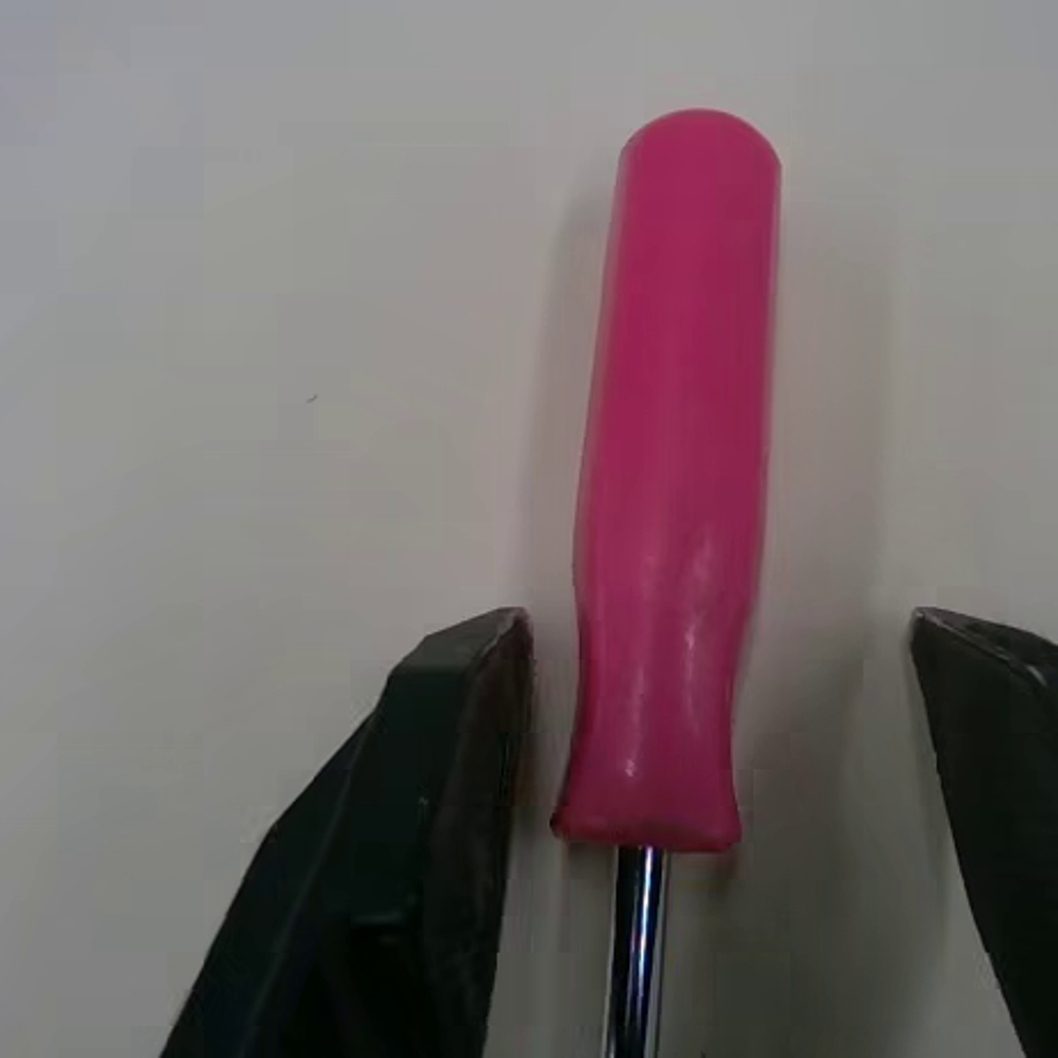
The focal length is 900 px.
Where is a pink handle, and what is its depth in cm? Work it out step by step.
Location: (672, 502)
Endpoints: (584, 471), (764, 486)
Span in the image = √((764 - 584)² + (486 - 471)²) = 181 px
Real span ≈ 2.0 cm
Distance = focal length · real span / span in the image = 900 · 2.0 / 181 = 9.9 cm
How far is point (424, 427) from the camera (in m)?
0.12
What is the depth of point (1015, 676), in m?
0.08
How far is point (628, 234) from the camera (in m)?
0.11
